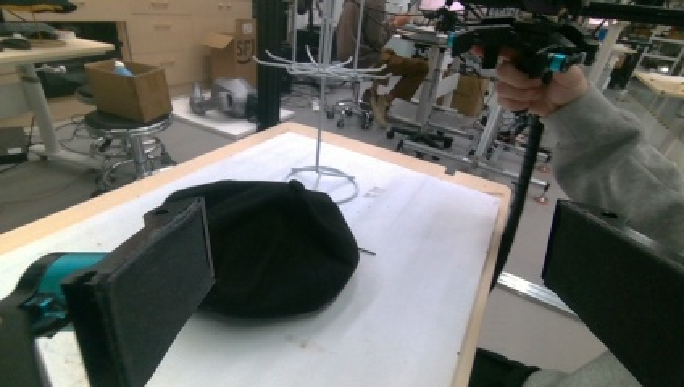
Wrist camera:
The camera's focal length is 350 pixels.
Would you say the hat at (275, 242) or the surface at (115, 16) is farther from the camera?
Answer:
The surface at (115, 16)
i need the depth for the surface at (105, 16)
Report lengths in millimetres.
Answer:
Approx. 2237 millimetres
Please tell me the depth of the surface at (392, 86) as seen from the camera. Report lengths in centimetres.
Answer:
Approx. 296 centimetres
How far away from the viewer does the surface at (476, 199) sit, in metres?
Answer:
Approx. 0.67 metres
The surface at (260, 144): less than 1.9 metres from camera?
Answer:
Yep
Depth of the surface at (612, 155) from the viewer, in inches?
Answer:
Approx. 16 inches
